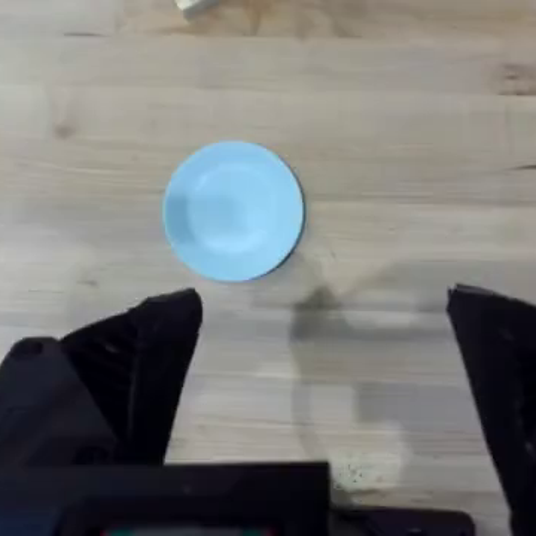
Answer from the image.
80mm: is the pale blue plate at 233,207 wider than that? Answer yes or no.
Yes
